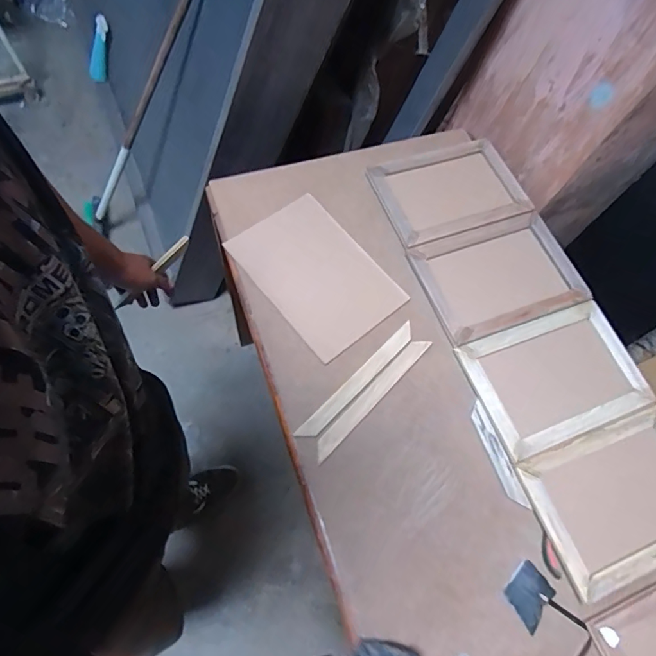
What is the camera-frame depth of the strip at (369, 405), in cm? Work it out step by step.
Opposite edges: (425, 341), (316, 456)
Actual size across the view ≈ 26.3 cm
Size in the image = √((425 - 316)² + (456 - 341)²) = 158 px
Focal length ≈ 450 px
Distance from the camera = focal length · actual size / size in the image = 450 · 26.3 / 158 = 74.9 cm
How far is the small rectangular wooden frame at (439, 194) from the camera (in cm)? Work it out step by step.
Opposite edges: (385, 212), (511, 173)
Actual size across the view ≈ 26.8 cm
Size in the image = √((511 - 385)² + (212 - 173)²) = 132 px
Distance from the camera = focal length · actual size / size in the image = 450 · 26.8 / 132 = 91.4 cm
